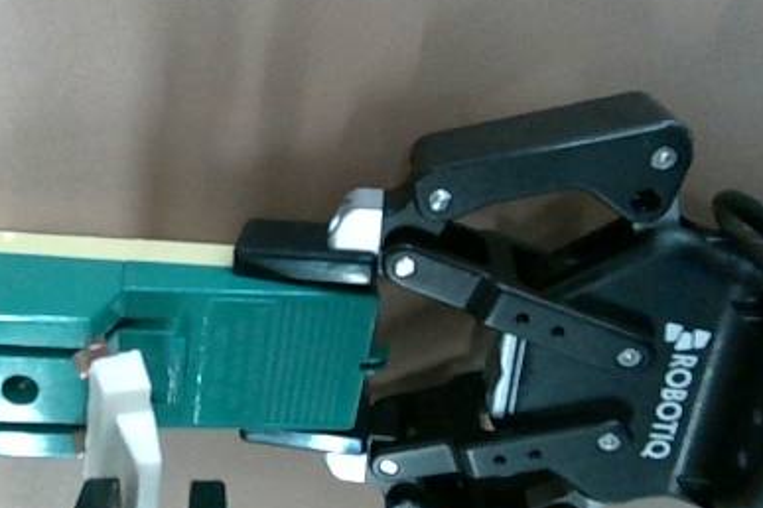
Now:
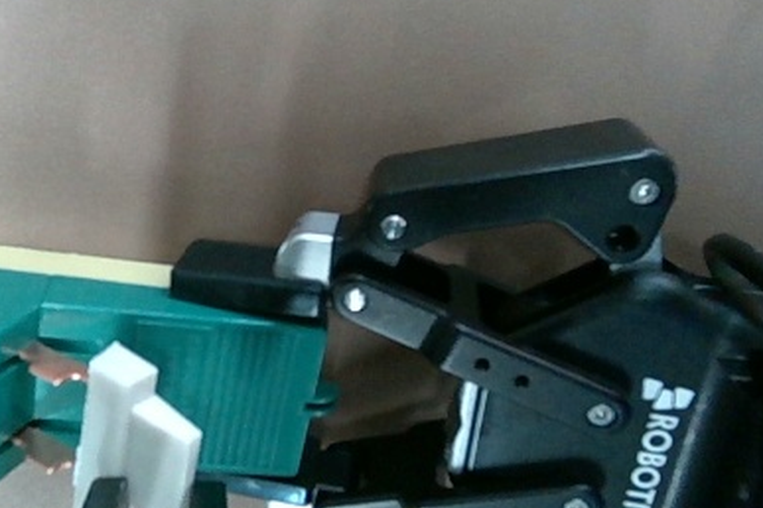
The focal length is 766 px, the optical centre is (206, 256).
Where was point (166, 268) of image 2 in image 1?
[228, 248]
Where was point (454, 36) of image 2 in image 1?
[480, 20]
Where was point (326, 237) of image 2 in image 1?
[375, 211]
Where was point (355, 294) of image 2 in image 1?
[405, 261]
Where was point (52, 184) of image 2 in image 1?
[116, 176]
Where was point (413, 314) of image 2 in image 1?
[458, 276]
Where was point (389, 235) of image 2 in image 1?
[434, 207]
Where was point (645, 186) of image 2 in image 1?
[665, 153]
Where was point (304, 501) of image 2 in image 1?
[360, 450]
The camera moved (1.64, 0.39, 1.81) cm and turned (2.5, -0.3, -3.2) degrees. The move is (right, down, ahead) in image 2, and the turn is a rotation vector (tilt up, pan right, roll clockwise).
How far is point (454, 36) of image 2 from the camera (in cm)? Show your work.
Same point in image 1: (480, 20)
Lens distortion: small
Without the rotation = (480, 20) rotated by (-2.5, 0.3, 3.2) degrees = (493, 71)
Parallax in x = 493 - 454 = 39 px
Pixels from centre = 493 - 206 = 287 px
Depth = (focal length · move right - pixels from centre · move ahead) / parallax = (766 · 1.64 - 287 · 1.81) / 39 = (1256.24 - 519.47) / 39 = 736.77 / 39 = 18.9 cm
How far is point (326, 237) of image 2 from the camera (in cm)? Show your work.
Same point in image 1: (375, 211)
Lens distortion: small
Without the rotation = (375, 211) rotated by (-2.5, 0.3, 3.2) degrees = (380, 254)
Parallax in x = 380 - 326 = 54 px
Pixels from centre = 380 - 206 = 174 px
Depth = (focal length · move right - pixels from centre · move ahead) / parallax = (766 · 1.64 - 174 · 1.81) / 54 = (1256.24 - 314.94) / 54 = 941.3 / 54 = 17.4 cm
